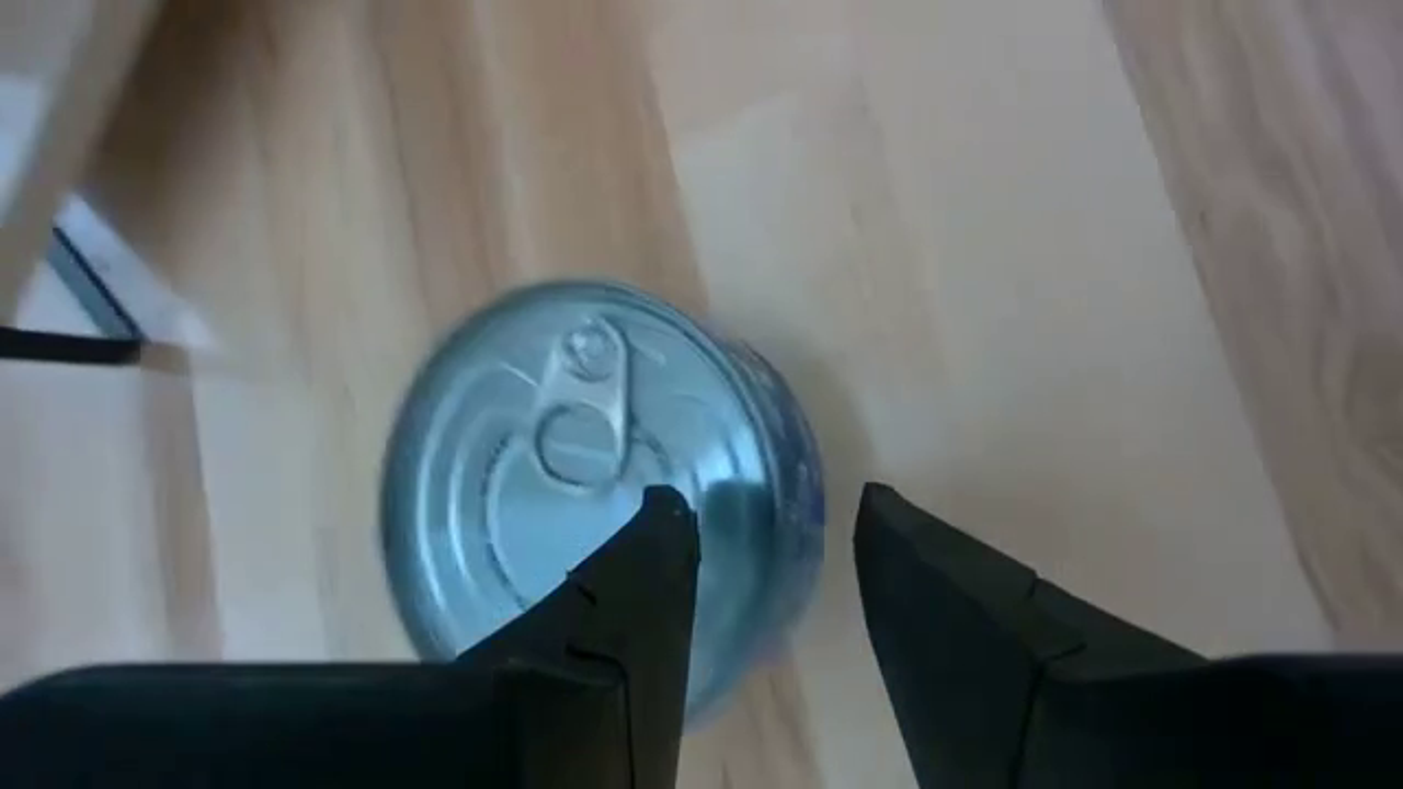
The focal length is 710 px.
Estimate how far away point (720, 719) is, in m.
0.146
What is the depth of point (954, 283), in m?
0.132
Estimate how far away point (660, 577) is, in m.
0.075
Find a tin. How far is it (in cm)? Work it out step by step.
Pixel: (582, 402)
Edges: (390, 440), (821, 541)
Size in pixels = sqrt((821 - 390)**2 + (541 - 440)**2) = 443 px
Real size ~ 8.7 cm
Depth = focal length * real size / size in pixels = 710 * 8.7 / 443 = 13.9 cm
